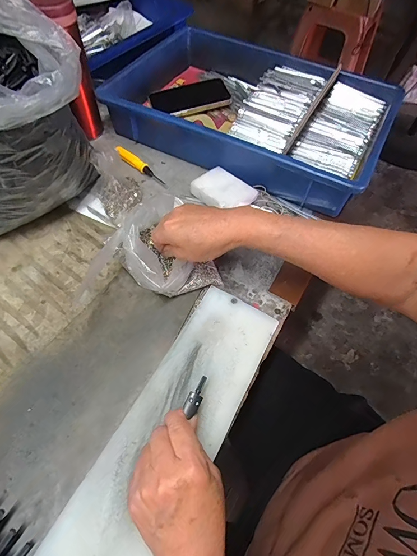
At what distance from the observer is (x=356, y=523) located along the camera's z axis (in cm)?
22.7

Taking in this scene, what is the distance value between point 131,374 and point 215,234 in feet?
0.571

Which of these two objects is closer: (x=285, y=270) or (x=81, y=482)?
(x=81, y=482)

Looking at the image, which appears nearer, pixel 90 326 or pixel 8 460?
pixel 8 460

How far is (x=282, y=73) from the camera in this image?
0.572m

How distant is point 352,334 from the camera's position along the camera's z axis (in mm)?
1037

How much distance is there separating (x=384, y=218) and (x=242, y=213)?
1.218 meters

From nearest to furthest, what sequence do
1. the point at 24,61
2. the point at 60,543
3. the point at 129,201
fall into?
the point at 60,543, the point at 24,61, the point at 129,201

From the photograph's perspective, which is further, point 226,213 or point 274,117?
point 274,117

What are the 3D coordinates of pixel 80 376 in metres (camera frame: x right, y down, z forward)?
(-0.135, 0.104, 0.344)

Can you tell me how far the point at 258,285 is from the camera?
41.4 cm

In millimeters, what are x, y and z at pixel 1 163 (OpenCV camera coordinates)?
(-205, -114, 321)

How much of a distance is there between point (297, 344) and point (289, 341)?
0.092 feet

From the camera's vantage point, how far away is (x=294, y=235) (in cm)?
32.8

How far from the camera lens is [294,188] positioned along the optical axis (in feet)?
1.512

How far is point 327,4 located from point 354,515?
5.413ft

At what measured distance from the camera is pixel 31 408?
325 millimetres

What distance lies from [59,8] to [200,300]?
0.397 meters

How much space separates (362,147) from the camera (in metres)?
0.481

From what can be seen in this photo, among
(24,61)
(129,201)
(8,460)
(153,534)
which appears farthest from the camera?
(129,201)

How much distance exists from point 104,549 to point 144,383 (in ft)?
0.445

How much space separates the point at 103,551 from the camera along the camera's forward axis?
26.3 cm

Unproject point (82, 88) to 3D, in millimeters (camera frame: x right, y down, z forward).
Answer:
(-187, -281, 479)
